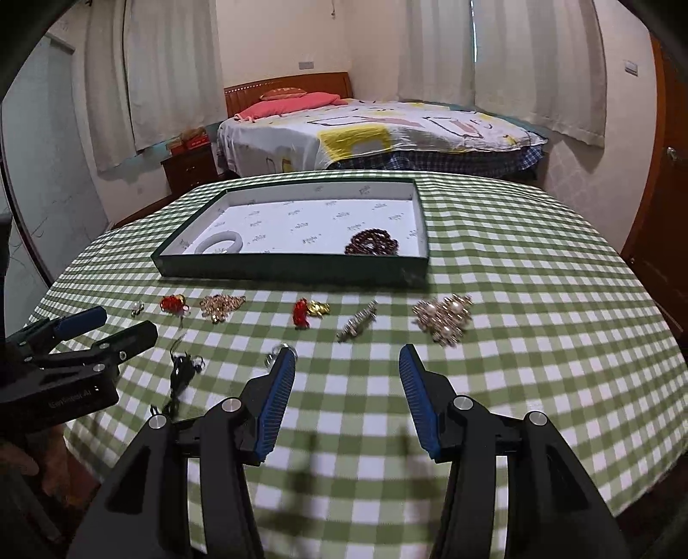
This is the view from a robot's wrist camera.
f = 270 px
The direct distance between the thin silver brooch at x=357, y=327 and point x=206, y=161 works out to 227.0 centimetres.
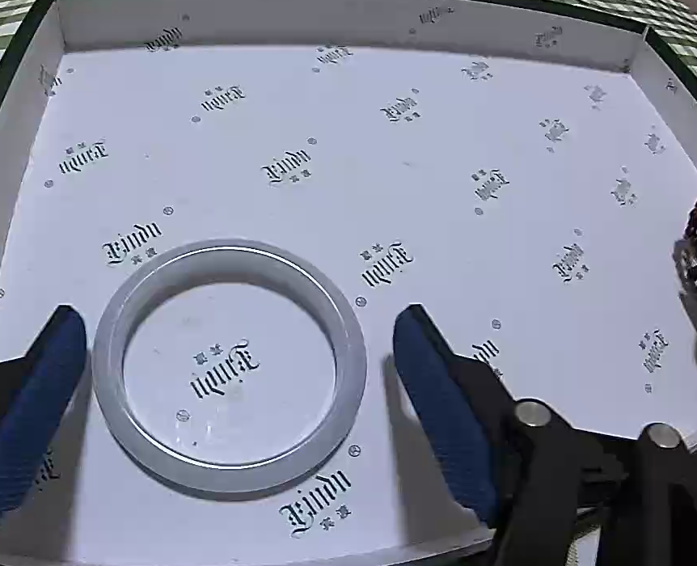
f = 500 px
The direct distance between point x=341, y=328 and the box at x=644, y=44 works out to 26.1 centimetres.
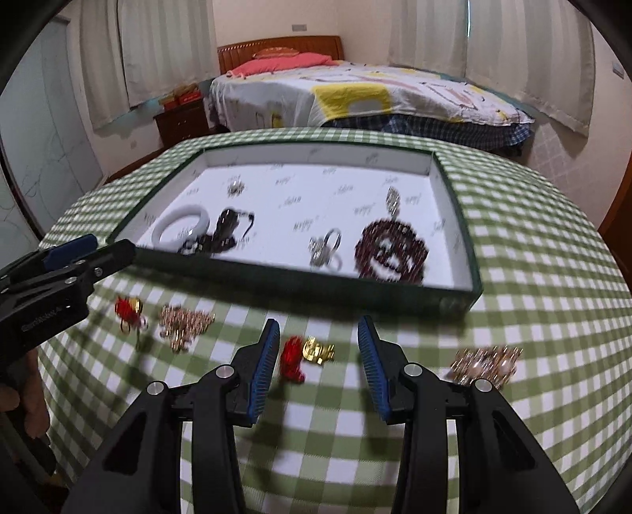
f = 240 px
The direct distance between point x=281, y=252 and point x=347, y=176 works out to 13.6 centimetres.
